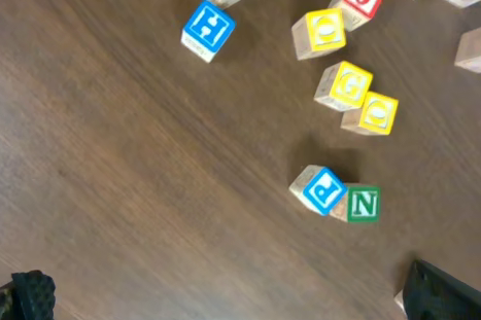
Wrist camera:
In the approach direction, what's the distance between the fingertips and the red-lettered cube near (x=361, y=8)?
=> Approx. 23.2 centimetres.
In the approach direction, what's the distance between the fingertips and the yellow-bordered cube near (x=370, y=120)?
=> Approx. 19.9 centimetres.
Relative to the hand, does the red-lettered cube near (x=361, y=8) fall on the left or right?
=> Right.
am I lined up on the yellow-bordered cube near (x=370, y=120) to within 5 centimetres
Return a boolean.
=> False
